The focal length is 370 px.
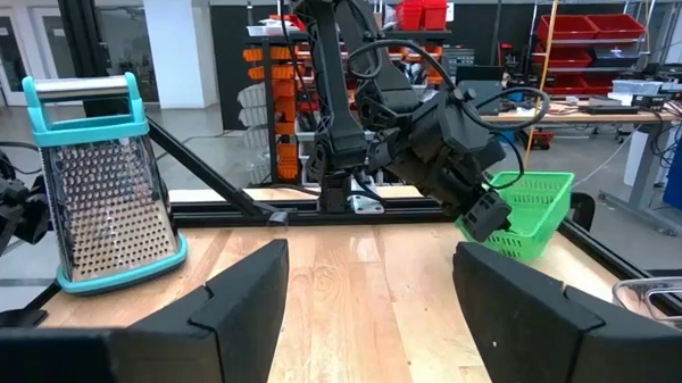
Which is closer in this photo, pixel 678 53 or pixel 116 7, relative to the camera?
pixel 678 53

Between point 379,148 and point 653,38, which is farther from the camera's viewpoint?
point 653,38

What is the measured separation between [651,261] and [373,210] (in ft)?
7.04

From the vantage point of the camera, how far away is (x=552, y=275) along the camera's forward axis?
48.8 cm

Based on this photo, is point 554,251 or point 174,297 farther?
point 554,251

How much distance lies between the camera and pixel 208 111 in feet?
16.47

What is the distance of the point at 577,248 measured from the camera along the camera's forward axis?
0.55m

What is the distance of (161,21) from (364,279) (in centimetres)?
516.0

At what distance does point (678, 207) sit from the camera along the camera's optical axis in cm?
260.7

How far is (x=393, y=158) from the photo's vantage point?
454 mm

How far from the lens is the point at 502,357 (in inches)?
3.18

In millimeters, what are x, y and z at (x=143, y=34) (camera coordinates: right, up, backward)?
(-2514, 1997, -4576)

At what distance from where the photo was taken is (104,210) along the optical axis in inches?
17.62

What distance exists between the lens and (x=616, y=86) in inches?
94.43

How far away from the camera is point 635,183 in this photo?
261.8cm

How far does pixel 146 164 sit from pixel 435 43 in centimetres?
196.8

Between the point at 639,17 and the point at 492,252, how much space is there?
5.69 metres

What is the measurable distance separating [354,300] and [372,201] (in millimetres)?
254

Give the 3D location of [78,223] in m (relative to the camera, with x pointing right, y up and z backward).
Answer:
(-0.321, -0.039, -0.438)

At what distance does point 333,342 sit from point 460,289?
0.31 m

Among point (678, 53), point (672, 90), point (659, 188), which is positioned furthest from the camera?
point (678, 53)

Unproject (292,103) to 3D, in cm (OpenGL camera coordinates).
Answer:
(-33.9, 61.1, -255.6)

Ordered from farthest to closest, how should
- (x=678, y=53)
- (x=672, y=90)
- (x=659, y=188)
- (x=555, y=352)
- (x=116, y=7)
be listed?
(x=116, y=7) → (x=678, y=53) → (x=659, y=188) → (x=672, y=90) → (x=555, y=352)
